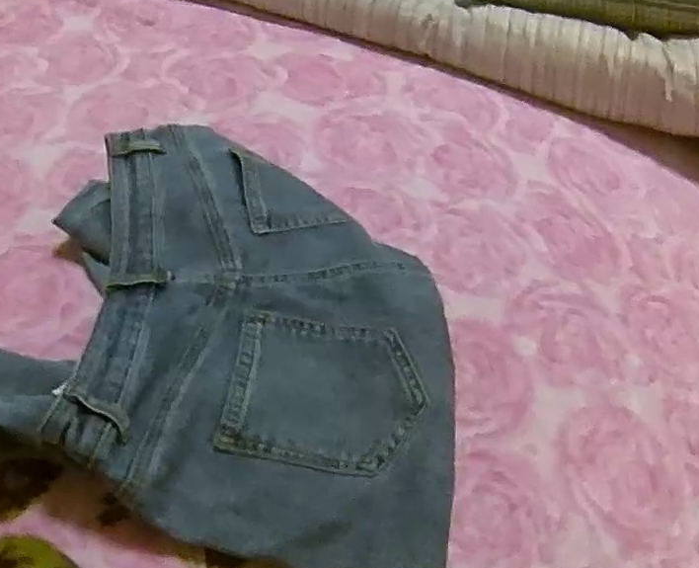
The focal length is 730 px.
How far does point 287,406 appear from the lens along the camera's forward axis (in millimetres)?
478

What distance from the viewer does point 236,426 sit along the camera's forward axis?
1.511 feet

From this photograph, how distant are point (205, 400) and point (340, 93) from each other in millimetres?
508

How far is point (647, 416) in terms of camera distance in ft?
1.930

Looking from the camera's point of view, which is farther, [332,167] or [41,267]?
[332,167]

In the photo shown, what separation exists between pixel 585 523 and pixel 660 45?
2.219 ft

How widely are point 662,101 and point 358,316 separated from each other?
60.8 cm

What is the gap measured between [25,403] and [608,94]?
80.4cm

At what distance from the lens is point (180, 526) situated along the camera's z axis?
41.4 centimetres

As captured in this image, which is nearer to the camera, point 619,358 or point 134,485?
point 134,485

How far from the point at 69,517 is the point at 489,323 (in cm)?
37.5

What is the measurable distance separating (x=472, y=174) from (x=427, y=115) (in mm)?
119

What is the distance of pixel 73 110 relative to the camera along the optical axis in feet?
2.518

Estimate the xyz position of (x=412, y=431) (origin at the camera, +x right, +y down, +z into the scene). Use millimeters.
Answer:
(42, 93, 471)

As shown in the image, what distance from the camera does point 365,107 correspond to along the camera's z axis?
85.4 centimetres

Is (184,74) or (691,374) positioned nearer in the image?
(691,374)

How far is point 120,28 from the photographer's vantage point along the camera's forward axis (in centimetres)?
92.9

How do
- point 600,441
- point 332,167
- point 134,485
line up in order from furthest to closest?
point 332,167, point 600,441, point 134,485

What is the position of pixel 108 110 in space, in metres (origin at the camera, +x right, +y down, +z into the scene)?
(-0.255, -0.198, 0.773)

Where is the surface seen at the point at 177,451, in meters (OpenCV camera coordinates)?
(-0.106, 0.104, 0.443)

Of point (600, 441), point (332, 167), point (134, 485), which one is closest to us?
point (134, 485)

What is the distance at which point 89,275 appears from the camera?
581 millimetres

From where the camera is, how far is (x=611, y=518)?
0.505m
